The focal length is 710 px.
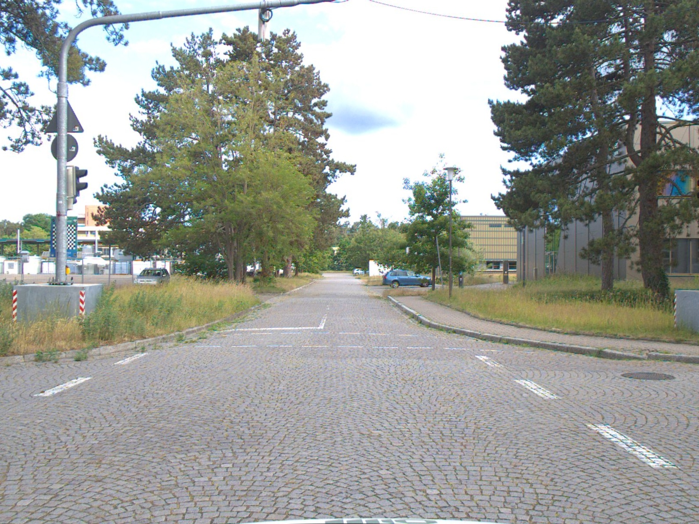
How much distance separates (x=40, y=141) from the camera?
21.1 metres

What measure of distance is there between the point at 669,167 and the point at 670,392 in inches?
752

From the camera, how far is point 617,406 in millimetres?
7799

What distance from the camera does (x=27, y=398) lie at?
27.3ft

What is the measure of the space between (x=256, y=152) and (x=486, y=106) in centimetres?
1761

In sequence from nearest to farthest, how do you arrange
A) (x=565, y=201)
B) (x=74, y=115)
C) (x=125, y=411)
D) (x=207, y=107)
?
(x=125, y=411) < (x=74, y=115) < (x=565, y=201) < (x=207, y=107)

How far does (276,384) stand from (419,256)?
102ft

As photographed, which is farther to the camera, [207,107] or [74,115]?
[207,107]

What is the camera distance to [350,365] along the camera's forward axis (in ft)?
36.2

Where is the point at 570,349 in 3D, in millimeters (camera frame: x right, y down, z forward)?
(4721, 1789, 15135)

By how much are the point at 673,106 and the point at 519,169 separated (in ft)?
23.6

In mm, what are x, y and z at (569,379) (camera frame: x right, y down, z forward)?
(3016, 1545, 9730)

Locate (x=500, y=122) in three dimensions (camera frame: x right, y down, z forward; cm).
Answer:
(710, -628, 3332)

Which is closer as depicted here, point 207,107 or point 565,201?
point 565,201

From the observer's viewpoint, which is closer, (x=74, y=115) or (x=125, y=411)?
(x=125, y=411)

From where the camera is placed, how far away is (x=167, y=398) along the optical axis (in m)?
8.20

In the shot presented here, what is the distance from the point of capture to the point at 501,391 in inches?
341

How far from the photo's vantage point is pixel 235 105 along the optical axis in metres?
43.8

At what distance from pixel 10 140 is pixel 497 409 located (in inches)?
726

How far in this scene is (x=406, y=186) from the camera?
41.9m

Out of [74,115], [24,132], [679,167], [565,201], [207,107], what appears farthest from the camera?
[207,107]

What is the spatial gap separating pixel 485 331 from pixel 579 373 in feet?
23.8

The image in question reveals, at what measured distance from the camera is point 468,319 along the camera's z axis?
68.2ft
